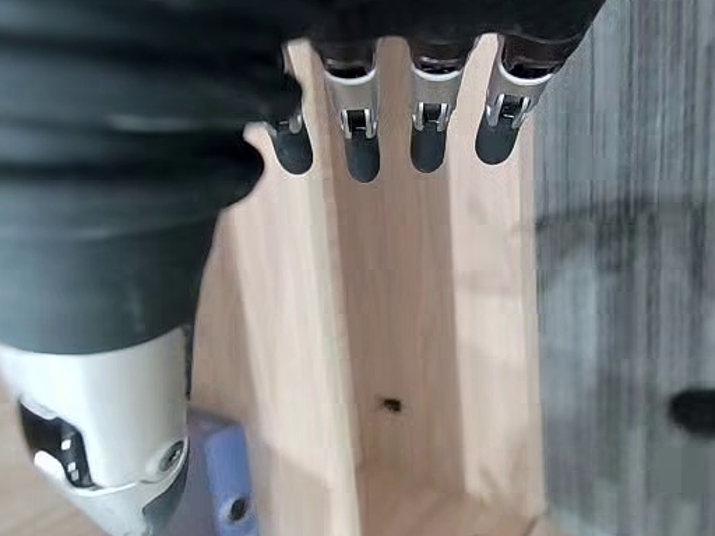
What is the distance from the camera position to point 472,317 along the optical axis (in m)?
0.659

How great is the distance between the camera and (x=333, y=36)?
7.8cm

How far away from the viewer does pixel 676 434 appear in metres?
0.582

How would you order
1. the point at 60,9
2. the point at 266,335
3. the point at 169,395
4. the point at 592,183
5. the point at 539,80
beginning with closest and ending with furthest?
the point at 60,9 → the point at 169,395 → the point at 539,80 → the point at 266,335 → the point at 592,183

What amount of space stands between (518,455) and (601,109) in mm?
494

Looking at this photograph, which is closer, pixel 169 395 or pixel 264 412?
pixel 169 395

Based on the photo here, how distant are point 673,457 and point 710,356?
146mm

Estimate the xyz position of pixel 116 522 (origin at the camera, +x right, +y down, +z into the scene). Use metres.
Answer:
(-0.038, 0.040, 0.068)

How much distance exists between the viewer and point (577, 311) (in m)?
0.633

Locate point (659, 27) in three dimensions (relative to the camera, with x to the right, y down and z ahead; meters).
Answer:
(0.364, -0.291, 0.534)

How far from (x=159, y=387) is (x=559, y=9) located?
8.6cm

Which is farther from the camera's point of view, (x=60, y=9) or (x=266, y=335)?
(x=266, y=335)

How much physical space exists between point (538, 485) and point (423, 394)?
0.677ft

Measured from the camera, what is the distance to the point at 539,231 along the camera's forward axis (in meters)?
0.648

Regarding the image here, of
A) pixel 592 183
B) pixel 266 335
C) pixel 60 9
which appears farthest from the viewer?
pixel 592 183

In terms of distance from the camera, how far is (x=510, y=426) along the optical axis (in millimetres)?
650

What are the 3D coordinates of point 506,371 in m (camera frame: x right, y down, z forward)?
(0.215, 0.151, 0.642)

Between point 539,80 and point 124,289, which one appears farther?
point 539,80

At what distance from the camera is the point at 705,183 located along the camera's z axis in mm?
529

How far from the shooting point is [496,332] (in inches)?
25.30

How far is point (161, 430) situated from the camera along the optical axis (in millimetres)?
64

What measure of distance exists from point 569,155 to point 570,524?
0.551 metres

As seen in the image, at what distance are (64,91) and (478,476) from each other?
0.764 meters
